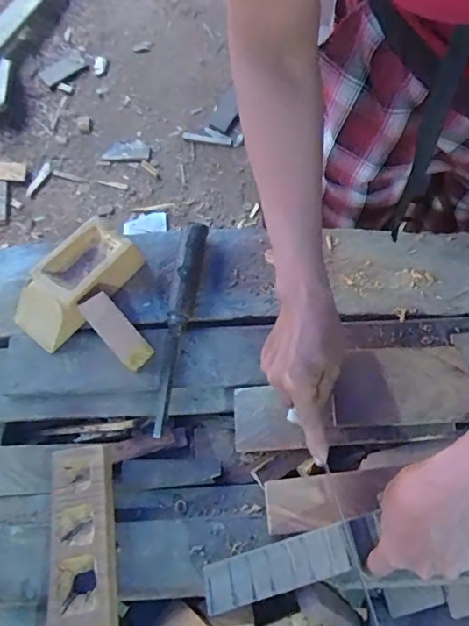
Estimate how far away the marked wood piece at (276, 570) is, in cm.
44.0
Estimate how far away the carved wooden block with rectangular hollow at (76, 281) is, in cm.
54.6
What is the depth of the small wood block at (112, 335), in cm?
52.3
